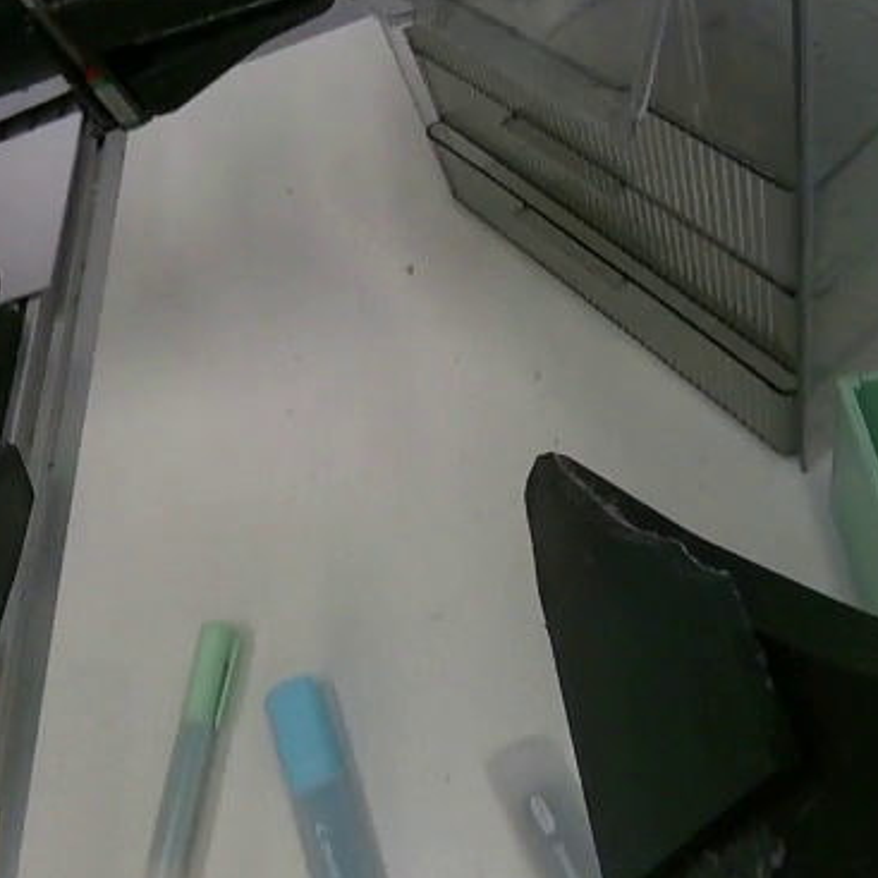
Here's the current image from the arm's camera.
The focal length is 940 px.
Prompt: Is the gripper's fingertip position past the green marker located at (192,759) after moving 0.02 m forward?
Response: No.

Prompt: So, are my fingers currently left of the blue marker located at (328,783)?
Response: Yes.

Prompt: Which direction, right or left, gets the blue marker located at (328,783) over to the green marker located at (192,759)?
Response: Left.

